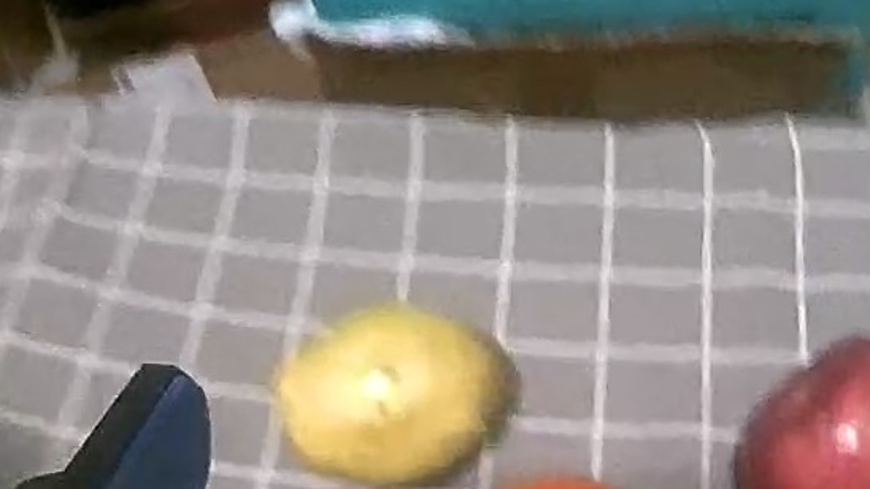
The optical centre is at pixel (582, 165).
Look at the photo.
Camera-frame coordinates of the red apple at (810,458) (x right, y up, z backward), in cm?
8.3, -10.3, -28.5

